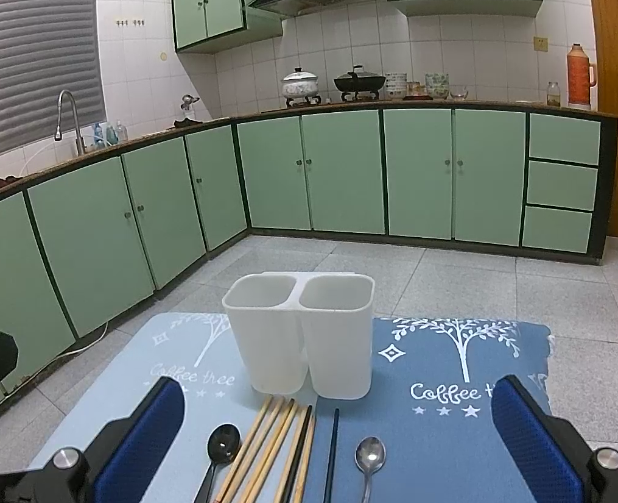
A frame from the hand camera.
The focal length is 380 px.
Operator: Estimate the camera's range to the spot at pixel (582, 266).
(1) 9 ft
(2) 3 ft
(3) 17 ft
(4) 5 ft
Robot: 4
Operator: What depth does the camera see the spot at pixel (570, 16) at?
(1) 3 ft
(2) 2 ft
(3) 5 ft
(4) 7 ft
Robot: 3
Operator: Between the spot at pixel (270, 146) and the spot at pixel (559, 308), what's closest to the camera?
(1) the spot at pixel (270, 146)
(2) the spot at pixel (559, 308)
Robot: 2
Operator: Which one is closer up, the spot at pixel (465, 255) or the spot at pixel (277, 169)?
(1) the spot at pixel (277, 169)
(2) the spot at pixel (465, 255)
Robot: 2
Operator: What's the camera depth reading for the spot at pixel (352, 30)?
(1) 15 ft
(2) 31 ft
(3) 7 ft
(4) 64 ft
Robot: 3
